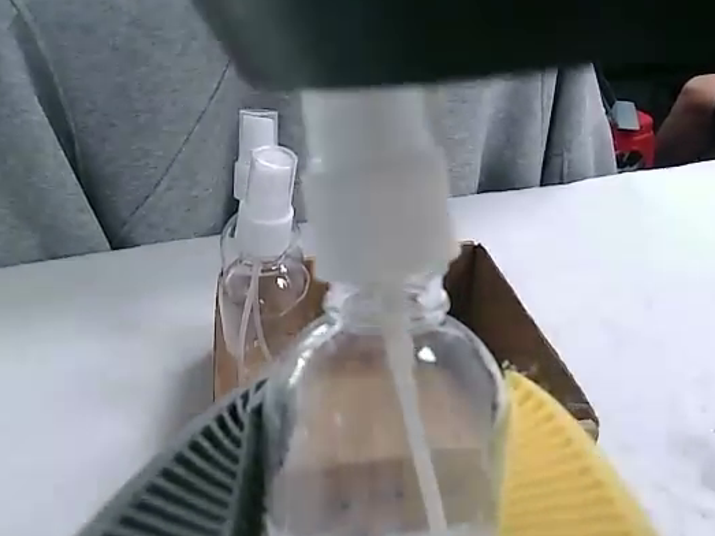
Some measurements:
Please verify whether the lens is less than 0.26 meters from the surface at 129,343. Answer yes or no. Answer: No.
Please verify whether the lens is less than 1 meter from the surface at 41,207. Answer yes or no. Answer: Yes.
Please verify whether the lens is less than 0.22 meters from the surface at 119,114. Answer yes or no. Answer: No.
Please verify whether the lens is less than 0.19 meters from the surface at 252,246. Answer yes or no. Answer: No.
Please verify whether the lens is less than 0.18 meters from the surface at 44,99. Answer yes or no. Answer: No.
